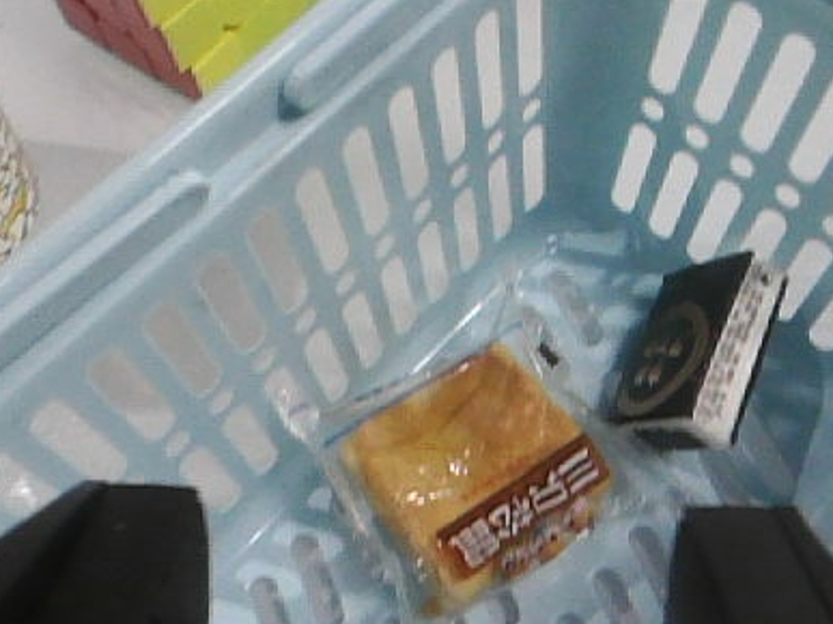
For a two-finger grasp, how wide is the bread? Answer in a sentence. Width-wise, the bread comes in at 2.9 inches.
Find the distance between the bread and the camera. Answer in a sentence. Seen from the camera, the bread lies at a depth of 14.0 inches.
